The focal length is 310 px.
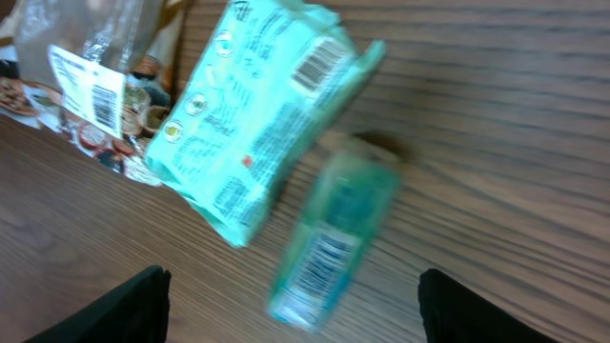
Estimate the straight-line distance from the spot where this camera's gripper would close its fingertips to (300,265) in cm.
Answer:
2.2

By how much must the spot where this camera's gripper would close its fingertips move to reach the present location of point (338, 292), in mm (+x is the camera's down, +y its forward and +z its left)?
(13, 25, -14)

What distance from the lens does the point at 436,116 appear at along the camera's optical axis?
14.0 cm

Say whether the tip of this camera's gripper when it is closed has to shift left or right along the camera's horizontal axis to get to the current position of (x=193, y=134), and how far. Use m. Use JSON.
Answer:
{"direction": "left", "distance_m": 0.058}

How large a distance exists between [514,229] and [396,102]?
0.077 m

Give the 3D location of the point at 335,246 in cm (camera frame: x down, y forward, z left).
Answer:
(2.7, 11.1, -1.2)

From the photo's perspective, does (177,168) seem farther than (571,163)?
Yes

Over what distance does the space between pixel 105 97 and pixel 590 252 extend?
0.243m

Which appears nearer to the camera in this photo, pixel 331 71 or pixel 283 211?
pixel 331 71

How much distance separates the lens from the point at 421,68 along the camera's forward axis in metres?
0.140

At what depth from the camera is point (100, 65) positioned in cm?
16.6

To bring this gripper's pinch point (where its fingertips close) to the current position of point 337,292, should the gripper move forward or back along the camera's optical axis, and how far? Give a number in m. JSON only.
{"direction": "forward", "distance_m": 0.024}

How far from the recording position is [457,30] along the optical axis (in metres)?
0.132

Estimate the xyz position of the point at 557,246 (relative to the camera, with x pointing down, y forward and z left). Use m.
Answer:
(0.032, 0.130, -0.108)

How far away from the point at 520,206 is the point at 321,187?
0.090 metres

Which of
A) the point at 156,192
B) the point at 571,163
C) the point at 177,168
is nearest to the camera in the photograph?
the point at 571,163

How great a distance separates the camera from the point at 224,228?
0.162 metres

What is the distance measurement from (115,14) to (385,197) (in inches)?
6.57

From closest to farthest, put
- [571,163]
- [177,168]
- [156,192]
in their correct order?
[571,163] < [177,168] < [156,192]

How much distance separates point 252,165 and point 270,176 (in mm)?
12

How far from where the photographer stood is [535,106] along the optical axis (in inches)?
4.96

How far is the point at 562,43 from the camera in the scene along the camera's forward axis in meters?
0.120

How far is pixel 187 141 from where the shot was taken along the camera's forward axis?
16.4 cm

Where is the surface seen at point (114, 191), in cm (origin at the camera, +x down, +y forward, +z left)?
(1.6, 22.9, 14.0)

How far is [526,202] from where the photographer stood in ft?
0.433

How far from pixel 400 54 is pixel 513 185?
76mm

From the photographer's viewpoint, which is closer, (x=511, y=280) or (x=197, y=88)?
(x=511, y=280)
